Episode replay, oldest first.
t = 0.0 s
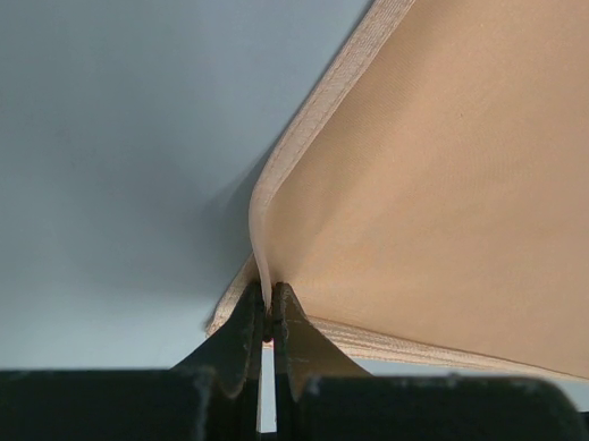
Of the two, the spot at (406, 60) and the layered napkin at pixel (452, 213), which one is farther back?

The layered napkin at pixel (452, 213).

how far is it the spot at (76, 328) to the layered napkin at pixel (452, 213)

13.7 centimetres.

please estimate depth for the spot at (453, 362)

23.2 centimetres.

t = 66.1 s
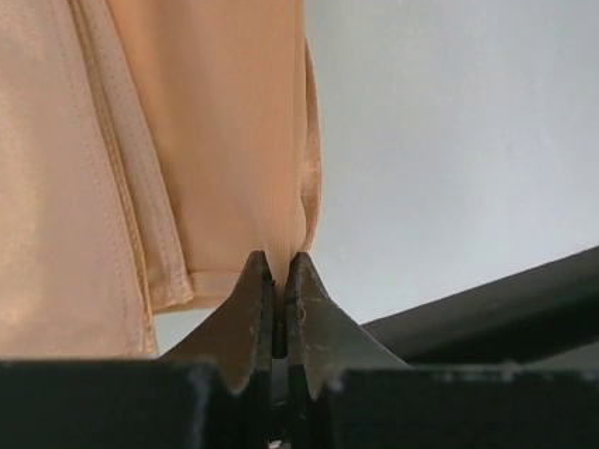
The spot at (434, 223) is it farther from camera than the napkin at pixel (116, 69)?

Yes.

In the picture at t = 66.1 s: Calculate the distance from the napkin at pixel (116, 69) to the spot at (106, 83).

0.6 centimetres.

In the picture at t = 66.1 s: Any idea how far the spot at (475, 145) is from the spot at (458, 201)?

2.2 centimetres.

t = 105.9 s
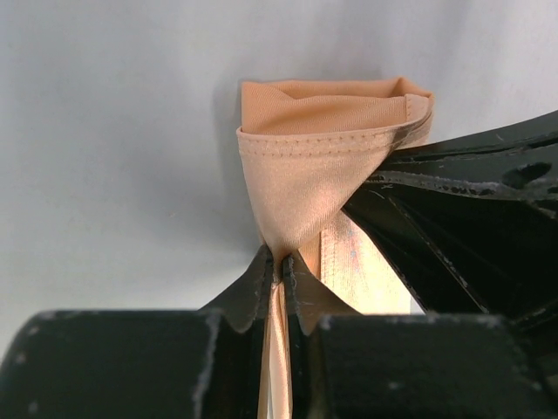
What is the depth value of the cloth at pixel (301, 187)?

10.8 centimetres.

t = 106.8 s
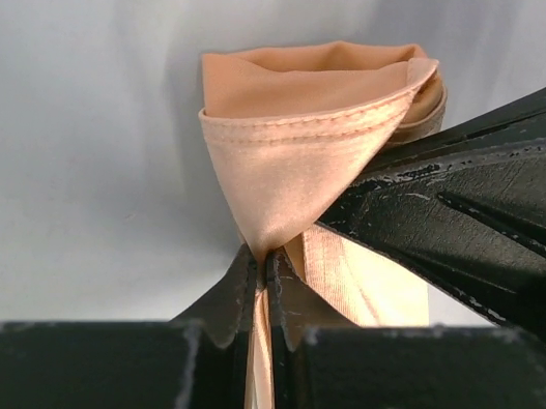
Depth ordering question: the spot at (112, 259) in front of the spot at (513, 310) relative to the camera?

No.

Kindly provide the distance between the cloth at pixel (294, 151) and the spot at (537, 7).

15.2 centimetres.

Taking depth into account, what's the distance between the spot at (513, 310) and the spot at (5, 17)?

14.0 centimetres.

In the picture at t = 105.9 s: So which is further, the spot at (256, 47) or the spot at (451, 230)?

The spot at (256, 47).

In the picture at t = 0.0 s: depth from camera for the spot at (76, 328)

14.1 centimetres.

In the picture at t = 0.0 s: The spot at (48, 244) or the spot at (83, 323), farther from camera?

The spot at (83, 323).

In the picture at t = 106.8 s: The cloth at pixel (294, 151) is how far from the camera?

10.3 centimetres.

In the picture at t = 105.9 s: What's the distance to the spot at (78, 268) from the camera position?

11.6 centimetres.

